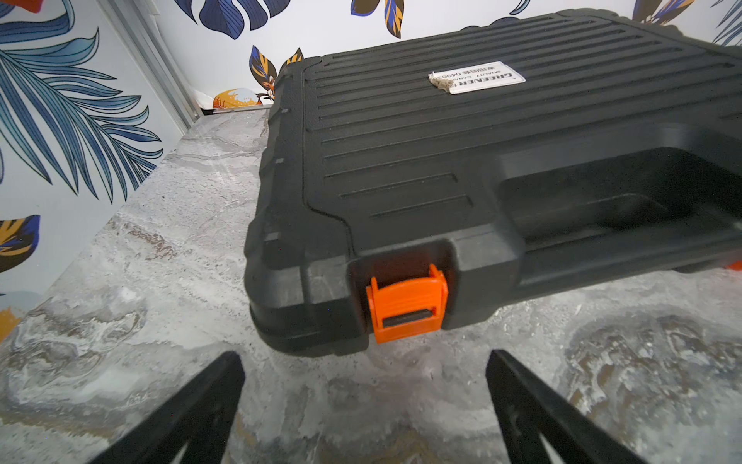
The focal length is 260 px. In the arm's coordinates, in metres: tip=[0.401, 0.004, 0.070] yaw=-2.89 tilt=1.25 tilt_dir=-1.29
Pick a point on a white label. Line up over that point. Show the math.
White label: pixel (490, 74)
Where the gripper would land: (375, 407)
Error right in the picture ≈ 0.102 m
Error up in the picture ≈ 0.189 m
Picture right, in the arm's axes = (cos(yaw), sin(yaw)) = (cos(-2.89), sin(-2.89)) = (-0.969, -0.249)
Picture up, in the arm's axes = (-sin(yaw), cos(yaw)) = (0.249, -0.969)
Move = error right × picture right + error up × picture up = 0.102 × (-0.969, -0.249) + 0.189 × (0.249, -0.969) = (-0.052, -0.209) m
New position = tip + move = (0.401, 0.004) + (-0.052, -0.209) = (0.349, -0.205) m
Distance to move = √((-0.052)² + (-0.209)²) = 0.215 m
Lined up already (within 0.02 m)? 0.215 ≥ 0.02, so no
